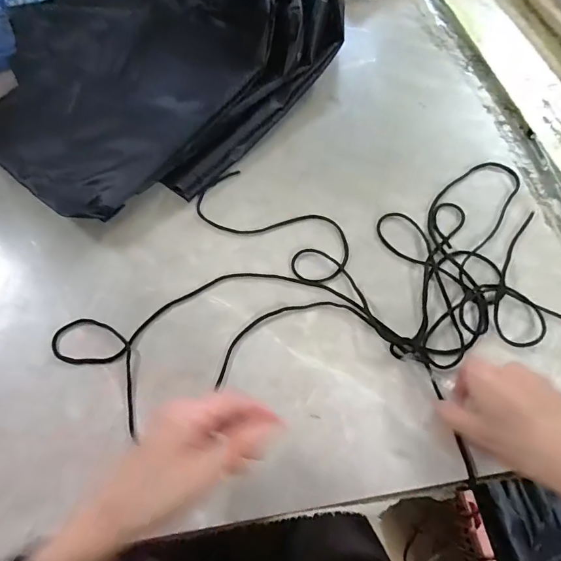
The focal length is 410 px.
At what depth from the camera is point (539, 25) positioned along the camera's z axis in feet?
1.895

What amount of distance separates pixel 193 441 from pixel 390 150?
1.302 ft

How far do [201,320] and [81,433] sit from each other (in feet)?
0.483

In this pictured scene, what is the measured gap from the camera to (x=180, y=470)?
0.256 metres

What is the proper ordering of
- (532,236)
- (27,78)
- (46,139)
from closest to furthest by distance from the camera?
(532,236) < (46,139) < (27,78)

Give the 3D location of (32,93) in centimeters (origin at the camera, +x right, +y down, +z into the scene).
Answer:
(-32.8, -24.7, 52.6)

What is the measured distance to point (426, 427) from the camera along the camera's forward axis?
35.0 cm

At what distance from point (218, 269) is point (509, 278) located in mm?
303

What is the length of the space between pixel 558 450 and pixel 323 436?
0.171 m

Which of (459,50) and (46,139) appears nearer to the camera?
(46,139)

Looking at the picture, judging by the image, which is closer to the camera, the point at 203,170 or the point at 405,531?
the point at 203,170

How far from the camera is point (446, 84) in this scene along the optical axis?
545 mm

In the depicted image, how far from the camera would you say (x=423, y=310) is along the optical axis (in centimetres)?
40.1

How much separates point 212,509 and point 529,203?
0.444 m

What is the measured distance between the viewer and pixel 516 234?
1.436 ft

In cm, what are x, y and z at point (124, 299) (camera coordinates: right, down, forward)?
(-16.6, 1.9, 42.8)

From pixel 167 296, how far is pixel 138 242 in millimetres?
81

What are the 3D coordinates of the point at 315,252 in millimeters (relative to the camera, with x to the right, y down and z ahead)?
(38, -31, 440)

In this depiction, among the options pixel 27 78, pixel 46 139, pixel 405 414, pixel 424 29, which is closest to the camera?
pixel 405 414

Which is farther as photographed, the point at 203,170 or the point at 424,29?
the point at 424,29

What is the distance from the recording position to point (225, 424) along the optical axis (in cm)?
27.4

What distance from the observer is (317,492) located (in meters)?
0.339

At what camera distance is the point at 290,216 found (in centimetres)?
46.7
